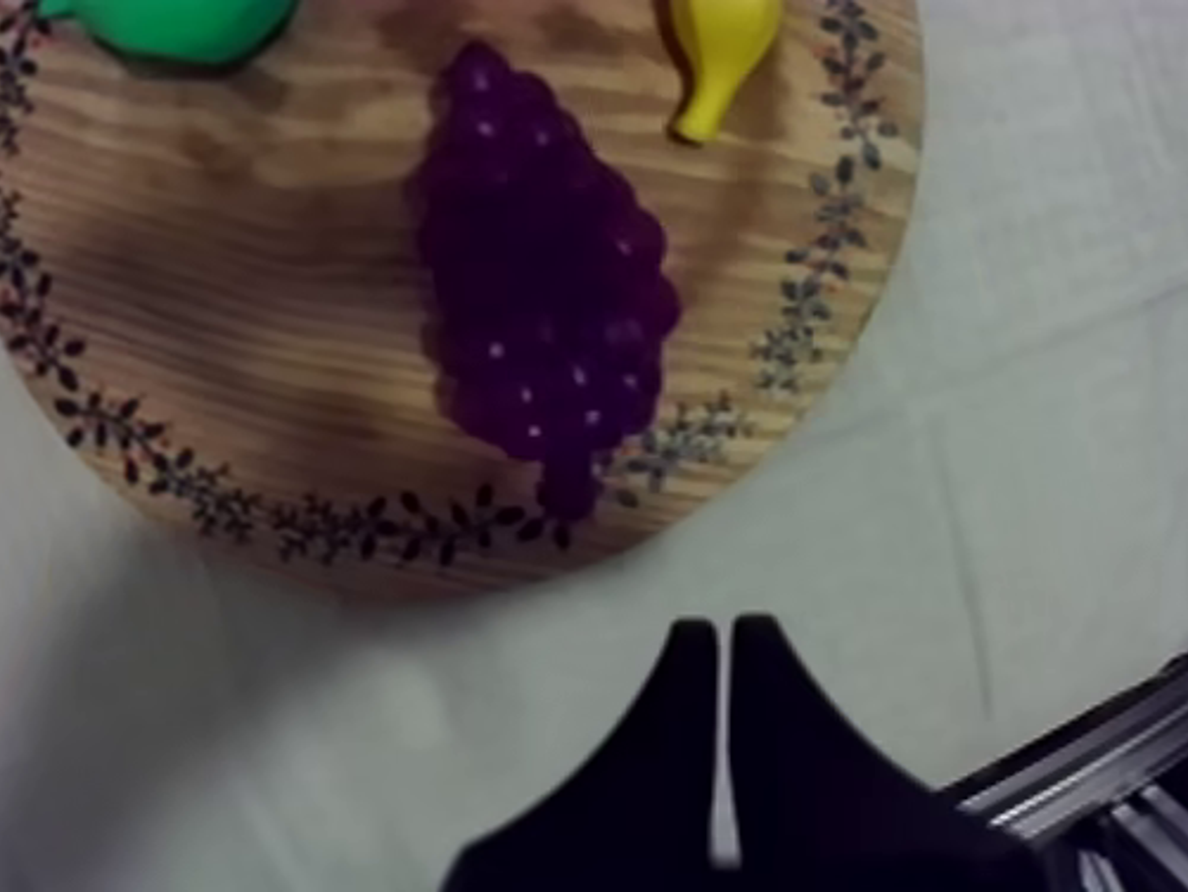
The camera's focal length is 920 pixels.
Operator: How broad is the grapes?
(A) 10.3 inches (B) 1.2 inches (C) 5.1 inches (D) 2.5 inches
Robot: (D) 2.5 inches
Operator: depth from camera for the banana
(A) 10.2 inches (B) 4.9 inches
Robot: (A) 10.2 inches
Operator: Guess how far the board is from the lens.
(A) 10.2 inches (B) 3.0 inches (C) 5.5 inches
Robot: (A) 10.2 inches
